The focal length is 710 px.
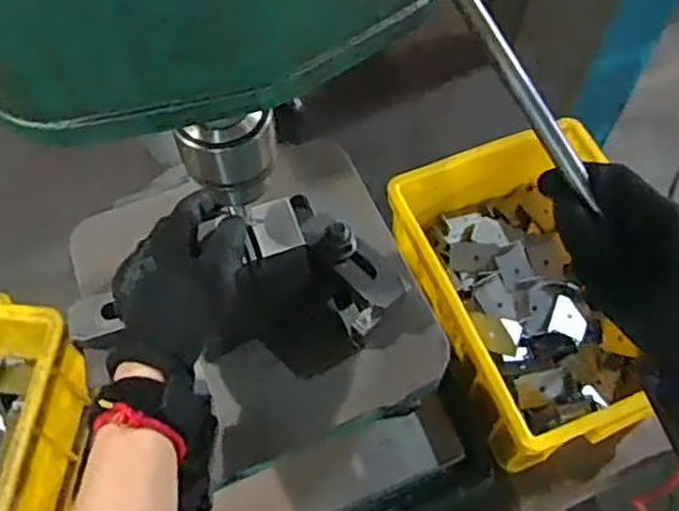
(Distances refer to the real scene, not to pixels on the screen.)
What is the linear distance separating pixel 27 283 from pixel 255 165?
0.69 metres

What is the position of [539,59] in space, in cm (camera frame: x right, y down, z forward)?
(42.2, -41.2, 145.0)

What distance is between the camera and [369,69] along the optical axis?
0.99m

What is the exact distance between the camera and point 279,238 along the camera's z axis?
48.7 centimetres

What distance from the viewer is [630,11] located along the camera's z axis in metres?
1.24

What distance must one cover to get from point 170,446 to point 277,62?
0.807 ft

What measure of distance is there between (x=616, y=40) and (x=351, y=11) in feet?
4.00

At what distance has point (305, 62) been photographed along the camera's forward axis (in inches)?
9.35

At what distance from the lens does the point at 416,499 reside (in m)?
0.72

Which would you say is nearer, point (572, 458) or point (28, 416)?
point (28, 416)

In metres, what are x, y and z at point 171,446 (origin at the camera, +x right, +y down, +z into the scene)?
(-0.091, 0.104, 0.399)

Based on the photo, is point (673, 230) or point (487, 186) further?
point (487, 186)

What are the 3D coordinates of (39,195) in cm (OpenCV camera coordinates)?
(-40.2, -8.3, 96.5)

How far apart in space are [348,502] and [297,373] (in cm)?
22.0

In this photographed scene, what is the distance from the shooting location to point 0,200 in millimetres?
972

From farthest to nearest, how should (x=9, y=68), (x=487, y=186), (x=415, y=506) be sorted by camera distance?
(x=487, y=186) > (x=415, y=506) > (x=9, y=68)

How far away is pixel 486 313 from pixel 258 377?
0.35 meters

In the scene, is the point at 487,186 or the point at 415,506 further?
the point at 487,186

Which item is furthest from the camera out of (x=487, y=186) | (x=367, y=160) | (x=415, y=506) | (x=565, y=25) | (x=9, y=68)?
(x=565, y=25)

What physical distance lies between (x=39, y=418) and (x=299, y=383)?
8.03 inches

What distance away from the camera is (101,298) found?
1.730 ft

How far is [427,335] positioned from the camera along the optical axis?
551 millimetres

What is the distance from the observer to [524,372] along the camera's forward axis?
746mm
